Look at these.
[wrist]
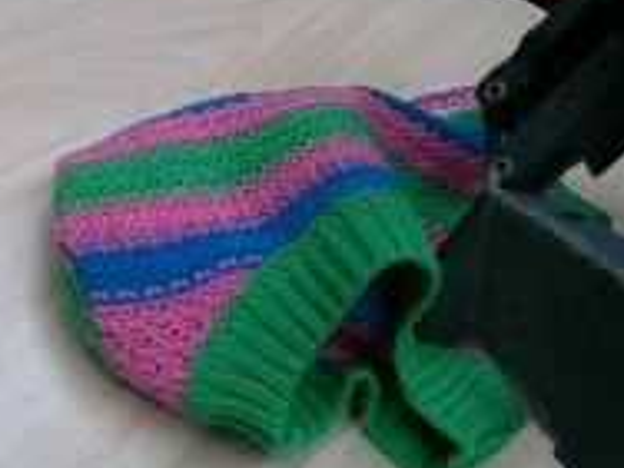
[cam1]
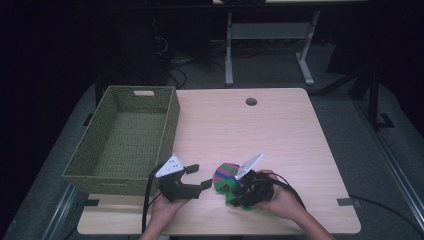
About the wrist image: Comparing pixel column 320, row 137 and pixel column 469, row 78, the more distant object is pixel column 469, row 78.
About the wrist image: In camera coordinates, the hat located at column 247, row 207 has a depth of 18.9 centimetres.
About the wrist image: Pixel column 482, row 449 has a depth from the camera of 19.5 centimetres.
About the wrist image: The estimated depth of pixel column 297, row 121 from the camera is 19.9 centimetres.
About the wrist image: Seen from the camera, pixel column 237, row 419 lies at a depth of 16.6 centimetres.
